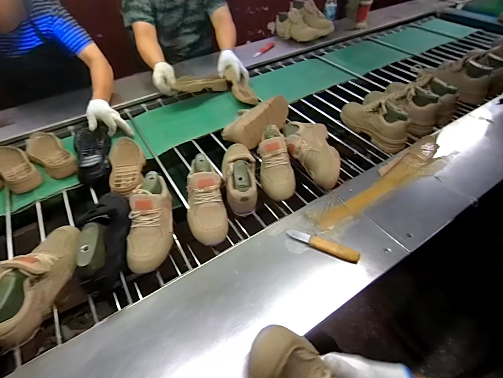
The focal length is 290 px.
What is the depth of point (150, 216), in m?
0.651
